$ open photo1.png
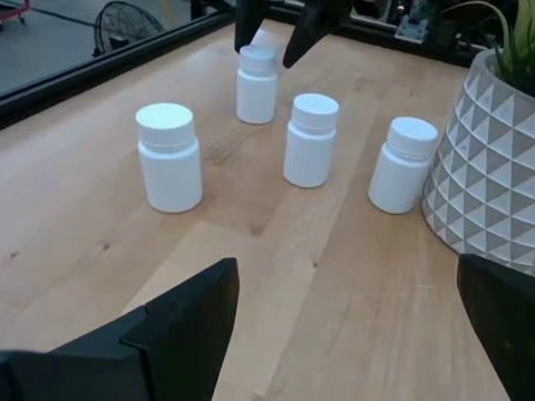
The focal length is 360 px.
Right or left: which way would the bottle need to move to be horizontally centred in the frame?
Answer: right
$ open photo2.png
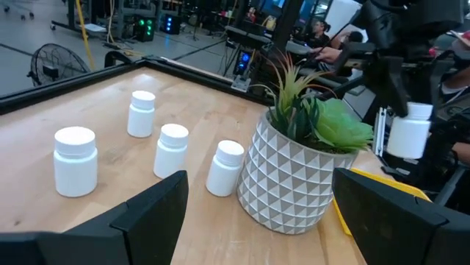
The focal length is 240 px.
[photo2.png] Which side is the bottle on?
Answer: right
